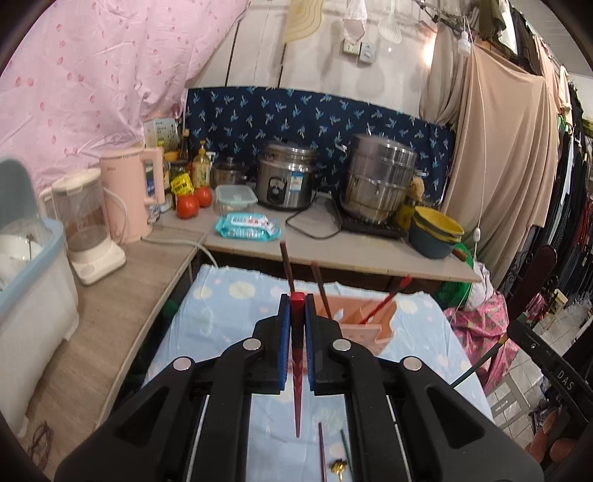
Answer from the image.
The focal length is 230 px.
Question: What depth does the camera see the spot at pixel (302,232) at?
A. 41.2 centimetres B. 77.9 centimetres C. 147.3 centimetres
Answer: B.

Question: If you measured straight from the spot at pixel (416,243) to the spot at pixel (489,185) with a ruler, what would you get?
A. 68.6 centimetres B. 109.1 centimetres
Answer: A.

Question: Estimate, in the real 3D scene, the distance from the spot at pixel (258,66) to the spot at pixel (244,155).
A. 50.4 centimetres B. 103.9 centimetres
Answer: A.

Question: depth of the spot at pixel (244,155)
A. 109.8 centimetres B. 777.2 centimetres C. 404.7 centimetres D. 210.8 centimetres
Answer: A.

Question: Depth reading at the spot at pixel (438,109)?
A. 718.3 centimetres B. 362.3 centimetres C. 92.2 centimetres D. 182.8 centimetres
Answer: C.

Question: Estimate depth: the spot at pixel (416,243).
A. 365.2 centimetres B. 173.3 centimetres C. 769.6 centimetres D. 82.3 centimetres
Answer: D.

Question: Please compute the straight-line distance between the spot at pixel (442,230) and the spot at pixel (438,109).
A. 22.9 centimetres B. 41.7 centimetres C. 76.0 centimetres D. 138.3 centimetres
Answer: C.

